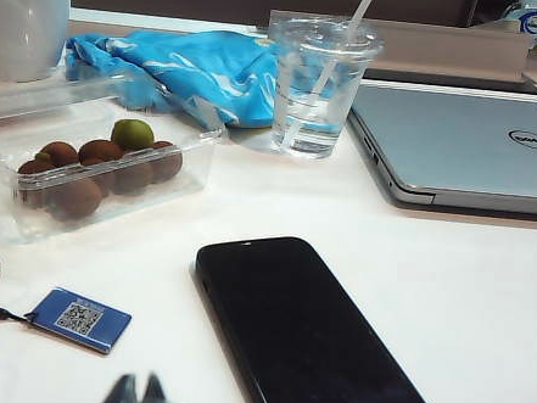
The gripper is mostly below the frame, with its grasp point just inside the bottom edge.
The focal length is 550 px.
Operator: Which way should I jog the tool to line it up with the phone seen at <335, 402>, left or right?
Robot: Confirmed: right.
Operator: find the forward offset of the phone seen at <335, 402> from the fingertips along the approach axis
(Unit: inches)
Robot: Approx. 4.5 in.
